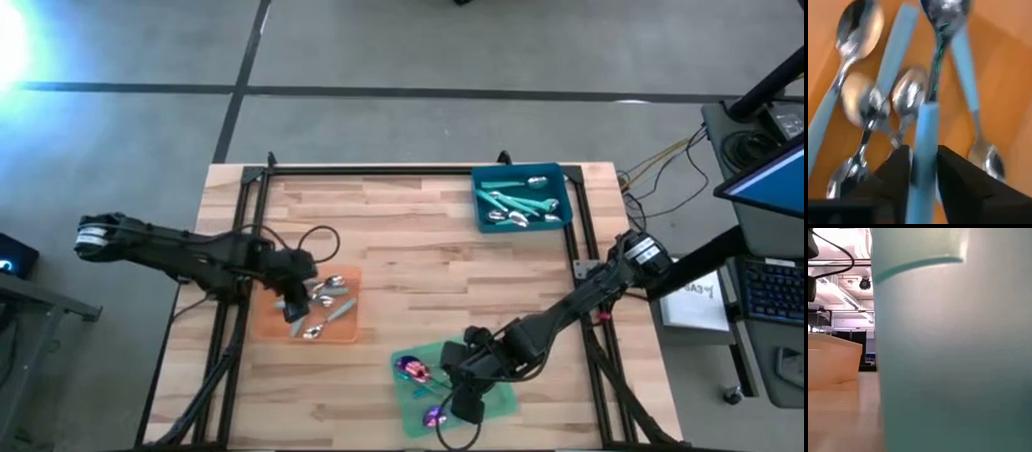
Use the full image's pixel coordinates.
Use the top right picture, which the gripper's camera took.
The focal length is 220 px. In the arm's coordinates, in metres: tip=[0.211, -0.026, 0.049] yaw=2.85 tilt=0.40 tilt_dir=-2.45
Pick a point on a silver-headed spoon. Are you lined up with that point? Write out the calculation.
Silver-headed spoon: at (925, 124)
Where the gripper would land: (923, 154)
Error right in the picture ≈ -0.003 m
Error up in the picture ≈ 0.016 m
Picture right, in the arm's axes = (cos(yaw), sin(yaw)) = (cos(2.85), sin(2.85)) = (-0.958, 0.287)
Picture up, in the arm's axes = (-sin(yaw), cos(yaw)) = (-0.287, -0.958)
Move = error right × picture right + error up × picture up = -0.003 × (-0.958, 0.287) + 0.016 × (-0.287, -0.958) = (-0.002, -0.016) m
Target = tip + move = (0.211, -0.026) + (-0.002, -0.016) = (0.209, -0.042) m
Length of the move = √((-0.002)² + (-0.016)²) = 0.016 m
Lined up (within 0.02 m)? 0.016 < 0.02, so yes
